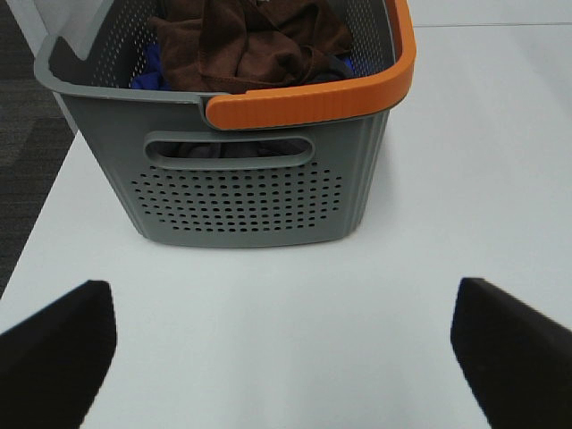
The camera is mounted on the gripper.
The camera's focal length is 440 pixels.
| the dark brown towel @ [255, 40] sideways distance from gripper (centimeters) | left 2.4 |
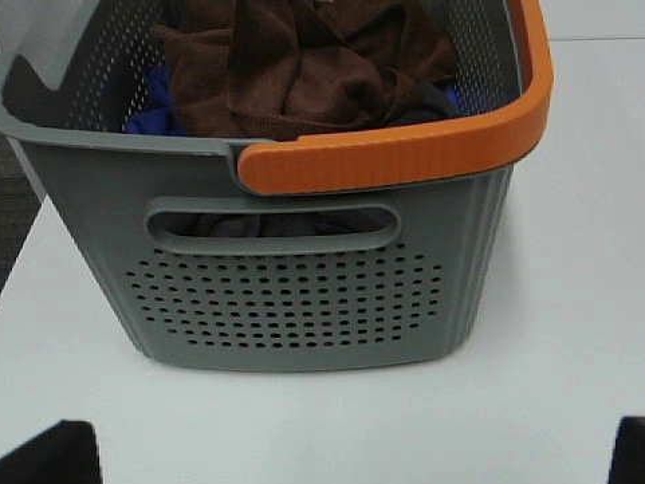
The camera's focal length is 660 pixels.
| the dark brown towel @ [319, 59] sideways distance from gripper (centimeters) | left 1.9 |
